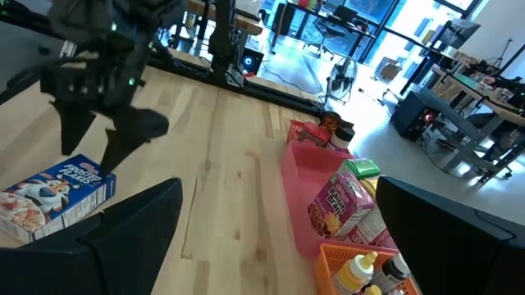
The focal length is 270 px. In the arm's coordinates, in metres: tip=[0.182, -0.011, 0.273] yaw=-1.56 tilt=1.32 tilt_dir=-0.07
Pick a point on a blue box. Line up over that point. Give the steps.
Blue box: pixel (50, 200)
Where the gripper would land: below the image
Gap right in the image ≈ -0.208 m
Gap up in the image ≈ 0.147 m
Image right, in the arm's axes = (cos(yaw), sin(yaw)) = (cos(-1.56), sin(-1.56)) = (0.011, -1.000)
Image up, in the arm's axes = (-sin(yaw), cos(yaw)) = (1.000, 0.011)
Move = gap right · image right + gap up · image up = -0.208 · (0.011, -1.000) + 0.147 · (1.000, 0.011) = (0.145, 0.210) m
Goal = tip + move = (0.182, -0.011) + (0.145, 0.210) = (0.327, 0.199) m
Distance to move = √(0.145² + 0.210²) = 0.255 m
Lined up already (within 0.02 m)? 0.255 ≥ 0.02, so no
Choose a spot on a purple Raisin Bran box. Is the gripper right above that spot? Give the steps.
Purple Raisin Bran box: pixel (341, 204)
Where the gripper would land: below the image
Gap right in the image ≈ 0.190 m
Gap up in the image ≈ 0.220 m
Image right, in the arm's axes = (cos(yaw), sin(yaw)) = (cos(-1.56), sin(-1.56)) = (0.011, -1.000)
Image up, in the arm's axes = (-sin(yaw), cos(yaw)) = (1.000, 0.011)
Move = gap right · image right + gap up · image up = 0.190 · (0.011, -1.000) + 0.220 · (1.000, 0.011) = (0.222, -0.188) m
Goal = tip + move = (0.182, -0.011) + (0.222, -0.188) = (0.404, -0.199) m
Distance to move = √(0.222² + (-0.188)²) = 0.291 m
Lined up (within 0.02 m)? 0.291 ≥ 0.02, so no
